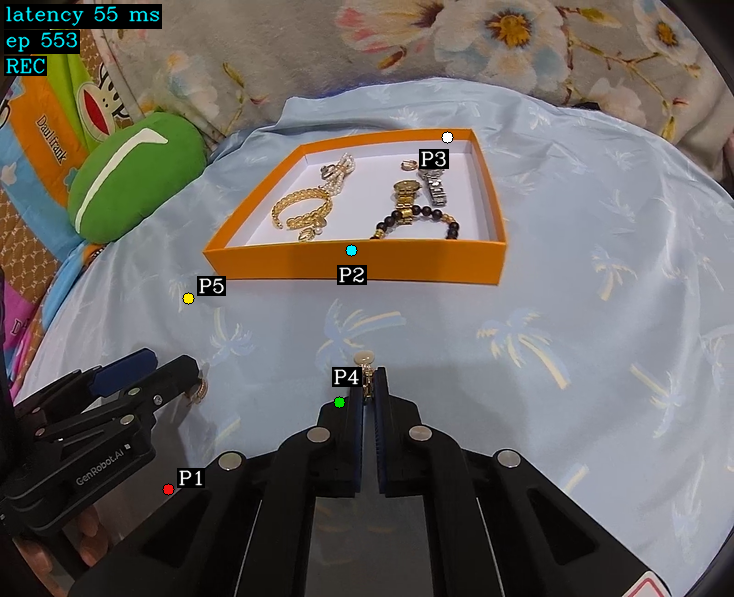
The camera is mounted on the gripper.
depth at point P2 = 15.8 centimetres
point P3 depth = 26.2 centimetres
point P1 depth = 10.5 centimetres
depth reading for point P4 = 9.7 centimetres
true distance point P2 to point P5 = 15.0 centimetres
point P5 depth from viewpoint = 20.3 centimetres
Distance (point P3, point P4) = 29.1 centimetres
